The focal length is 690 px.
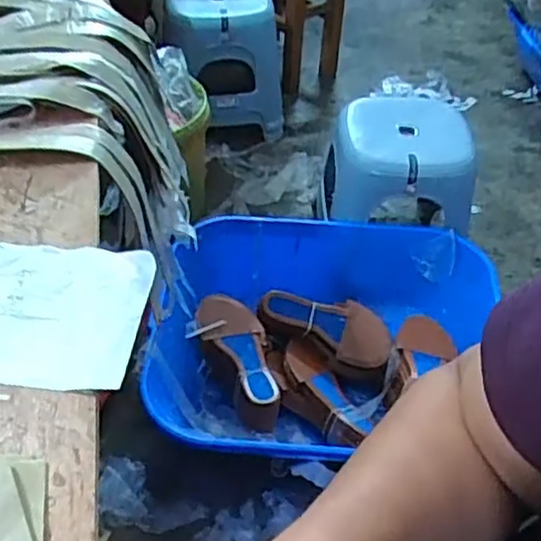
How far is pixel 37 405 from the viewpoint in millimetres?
425

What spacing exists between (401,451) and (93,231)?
30.4 cm

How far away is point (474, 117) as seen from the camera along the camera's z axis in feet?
6.12

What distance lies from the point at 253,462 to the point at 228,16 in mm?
1082

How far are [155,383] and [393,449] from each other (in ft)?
2.60

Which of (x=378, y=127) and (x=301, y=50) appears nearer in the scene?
(x=378, y=127)

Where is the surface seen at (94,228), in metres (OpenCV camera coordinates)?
(-0.139, -0.033, 0.538)

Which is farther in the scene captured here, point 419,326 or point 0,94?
point 419,326

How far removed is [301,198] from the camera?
1648mm

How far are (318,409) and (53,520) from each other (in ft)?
2.75

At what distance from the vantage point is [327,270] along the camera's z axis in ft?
4.39

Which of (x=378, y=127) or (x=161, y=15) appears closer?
(x=378, y=127)

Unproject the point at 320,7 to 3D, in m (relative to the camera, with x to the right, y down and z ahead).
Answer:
(0.134, -0.713, 1.892)

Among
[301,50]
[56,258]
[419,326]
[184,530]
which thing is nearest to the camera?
[56,258]

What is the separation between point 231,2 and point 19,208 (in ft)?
4.21

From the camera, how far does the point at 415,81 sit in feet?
6.50

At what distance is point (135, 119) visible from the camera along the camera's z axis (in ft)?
2.41

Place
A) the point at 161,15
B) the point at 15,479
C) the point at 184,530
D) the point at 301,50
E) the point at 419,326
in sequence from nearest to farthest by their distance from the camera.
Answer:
the point at 15,479 → the point at 184,530 → the point at 419,326 → the point at 161,15 → the point at 301,50

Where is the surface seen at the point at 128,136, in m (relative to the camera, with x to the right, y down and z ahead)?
(-0.146, -0.137, 0.701)

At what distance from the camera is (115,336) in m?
0.46

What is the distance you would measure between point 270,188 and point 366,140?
410 mm

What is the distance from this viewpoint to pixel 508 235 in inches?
61.74

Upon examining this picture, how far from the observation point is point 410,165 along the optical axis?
1.28 metres
